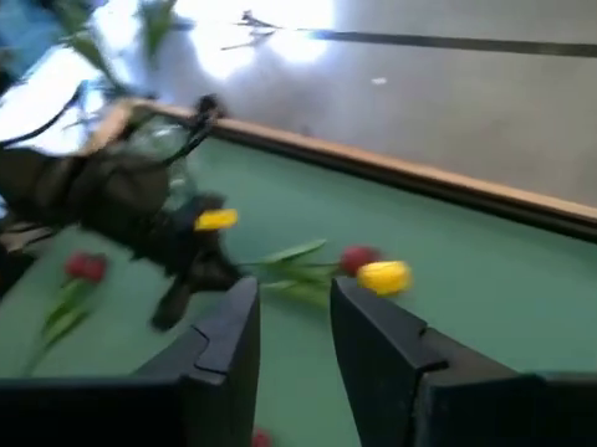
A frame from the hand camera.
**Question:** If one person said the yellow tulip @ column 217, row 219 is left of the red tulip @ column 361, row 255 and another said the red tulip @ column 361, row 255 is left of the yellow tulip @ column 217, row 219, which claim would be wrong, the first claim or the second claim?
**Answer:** the second claim

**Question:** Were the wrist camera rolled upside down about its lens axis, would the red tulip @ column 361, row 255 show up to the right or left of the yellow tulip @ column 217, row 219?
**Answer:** left

